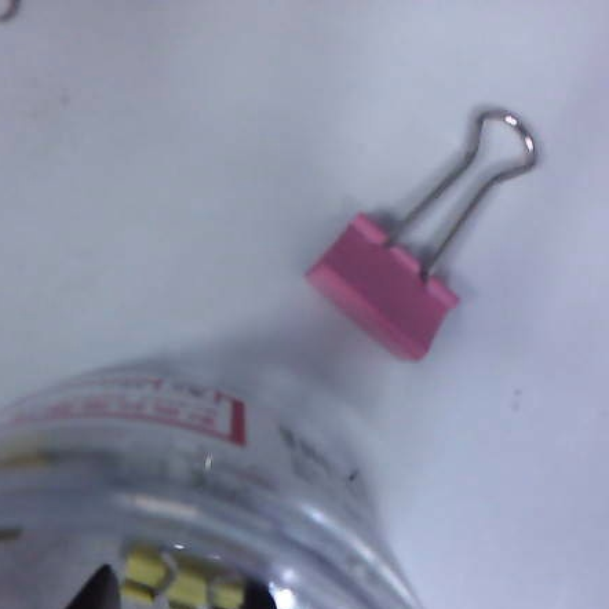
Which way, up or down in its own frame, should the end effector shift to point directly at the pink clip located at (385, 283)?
up
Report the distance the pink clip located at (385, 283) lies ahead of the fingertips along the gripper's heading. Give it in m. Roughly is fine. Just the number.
0.04
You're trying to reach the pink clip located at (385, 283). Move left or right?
right
